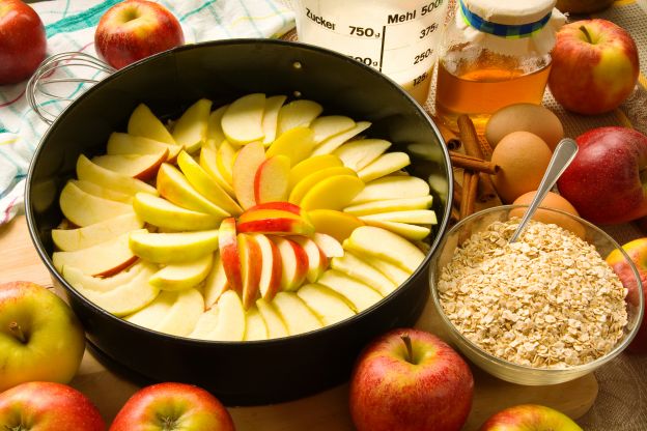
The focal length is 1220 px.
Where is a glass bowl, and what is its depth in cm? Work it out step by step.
Position in the image: (500, 363)
Opposite edges: (431, 259), (628, 342)
Apparent size = sqrt((628 - 431)^2 + (342 - 259)^2) = 214 px
Physical size: about 12.9 cm
Distance = focal length * physical size / apparent size = 1220 * 12.9 / 214 = 73.5 cm
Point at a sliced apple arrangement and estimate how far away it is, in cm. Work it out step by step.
Position in the image: (242, 221)
Opposite edges: (52, 233), (431, 211)
Apparent size = sqrt((431 - 52)^2 + (233 - 211)^2) = 380 px
Physical size: about 24.1 cm
Distance = focal length * physical size / apparent size = 1220 * 24.1 / 380 = 77.4 cm
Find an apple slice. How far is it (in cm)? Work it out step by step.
Position in the image: (173, 246)
Opposite edges: (130, 247), (217, 243)
Apparent size = sqrt((217 - 130)^2 + (247 - 243)^2) = 87 px
Physical size: about 5.4 cm
Distance = focal length * physical size / apparent size = 1220 * 5.4 / 87 = 75.7 cm
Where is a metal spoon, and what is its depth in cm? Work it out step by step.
Position in the image: (549, 179)
Opposite edges: (511, 242), (572, 140)
Apparent size = sqrt((572 - 511)^2 + (242 - 140)^2) = 119 px
Physical size: about 7.5 cm
Distance = focal length * physical size / apparent size = 1220 * 7.5 / 119 = 76.9 cm
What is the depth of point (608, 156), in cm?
81.4
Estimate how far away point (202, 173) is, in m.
0.79
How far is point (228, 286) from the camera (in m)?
0.74
